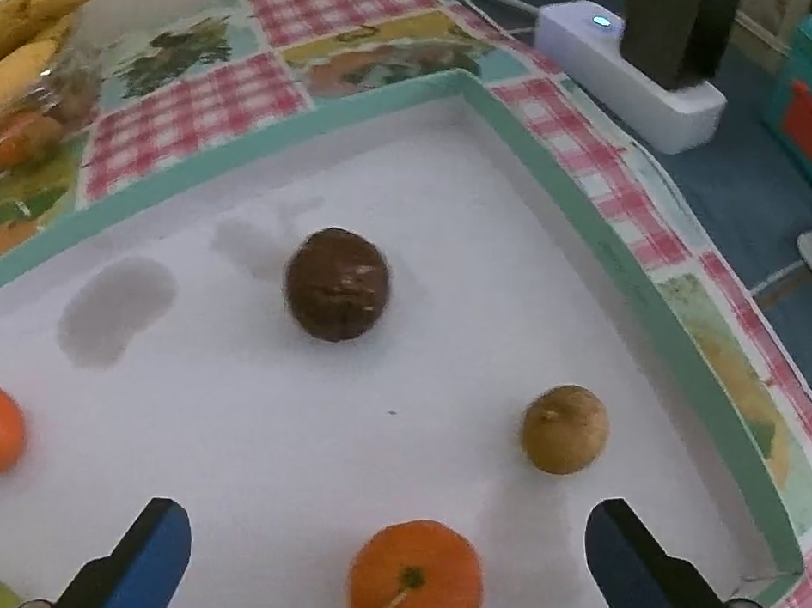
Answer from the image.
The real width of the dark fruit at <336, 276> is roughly 3 cm.
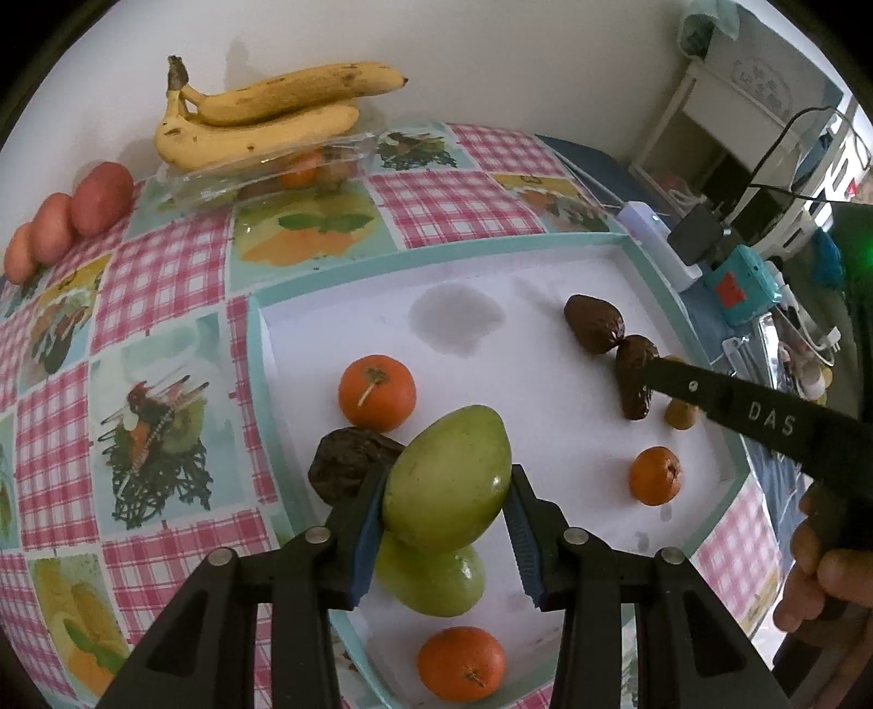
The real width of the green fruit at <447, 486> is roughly 4 cm.
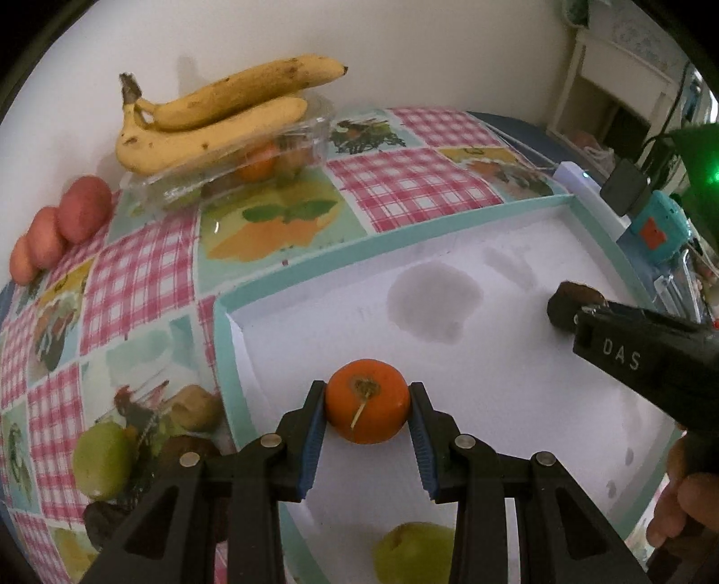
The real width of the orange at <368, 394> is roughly 3 cm.
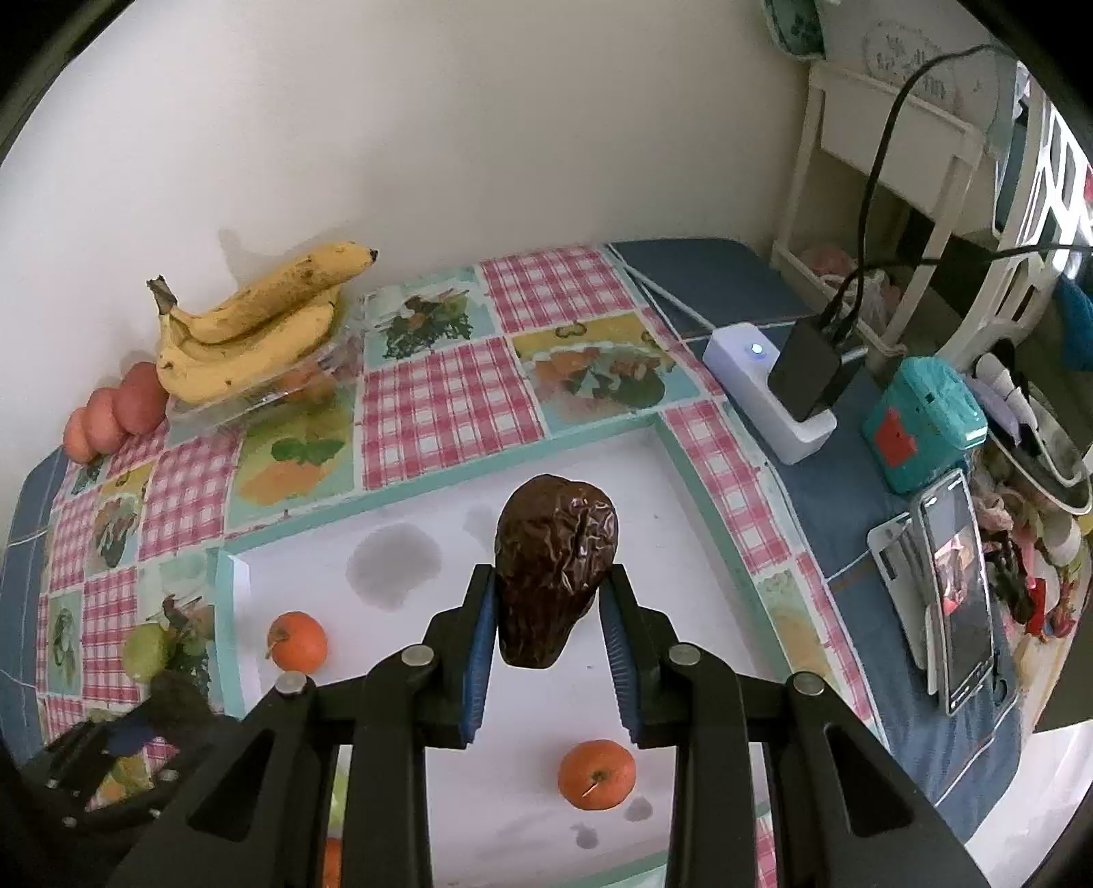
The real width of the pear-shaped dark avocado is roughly 3 cm.
